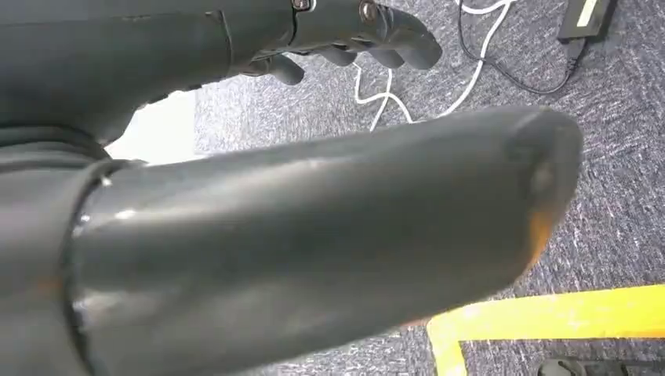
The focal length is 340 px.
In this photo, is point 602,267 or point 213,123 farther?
point 213,123

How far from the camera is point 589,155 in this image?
1.300 ft

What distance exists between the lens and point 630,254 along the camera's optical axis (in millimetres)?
357

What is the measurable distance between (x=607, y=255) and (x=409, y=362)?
1.022 ft

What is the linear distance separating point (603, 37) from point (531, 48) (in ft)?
0.264

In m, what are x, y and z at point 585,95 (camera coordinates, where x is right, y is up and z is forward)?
(0.297, 0.119, 0.407)

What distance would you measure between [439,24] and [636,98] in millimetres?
307

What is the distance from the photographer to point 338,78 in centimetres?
73.0

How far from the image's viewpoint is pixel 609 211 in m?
0.374

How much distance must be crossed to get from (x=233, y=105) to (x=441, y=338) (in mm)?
894

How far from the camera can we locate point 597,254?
0.376 m

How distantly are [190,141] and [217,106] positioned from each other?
21.4 cm

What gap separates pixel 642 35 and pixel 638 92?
0.066 m

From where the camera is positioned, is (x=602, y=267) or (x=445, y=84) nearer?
(x=602, y=267)

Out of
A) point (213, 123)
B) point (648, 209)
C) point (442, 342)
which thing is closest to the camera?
point (648, 209)

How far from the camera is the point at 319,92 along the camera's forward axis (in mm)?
770

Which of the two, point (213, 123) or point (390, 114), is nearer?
point (390, 114)

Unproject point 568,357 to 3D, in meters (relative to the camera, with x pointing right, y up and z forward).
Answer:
(0.257, -0.186, 0.378)

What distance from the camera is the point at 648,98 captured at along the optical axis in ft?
1.192

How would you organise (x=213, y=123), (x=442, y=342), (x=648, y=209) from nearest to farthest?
1. (x=648, y=209)
2. (x=442, y=342)
3. (x=213, y=123)

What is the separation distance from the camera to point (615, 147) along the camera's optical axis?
0.379m

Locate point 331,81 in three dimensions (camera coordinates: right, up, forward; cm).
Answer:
(-2.2, 24.7, 74.7)

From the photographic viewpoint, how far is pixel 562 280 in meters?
0.397
